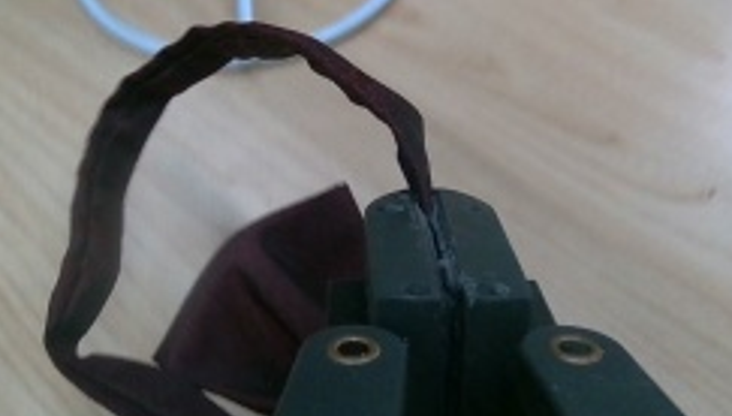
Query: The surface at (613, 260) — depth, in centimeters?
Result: 20 centimeters, roughly.
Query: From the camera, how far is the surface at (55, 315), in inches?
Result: It's about 7 inches away.
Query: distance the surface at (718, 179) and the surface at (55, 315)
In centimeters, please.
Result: Estimated: 21 centimeters.
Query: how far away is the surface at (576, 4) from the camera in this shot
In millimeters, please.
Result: Close to 251 millimeters.
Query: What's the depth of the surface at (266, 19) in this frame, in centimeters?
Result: Roughly 25 centimeters.
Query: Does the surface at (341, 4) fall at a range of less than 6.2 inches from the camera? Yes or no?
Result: no
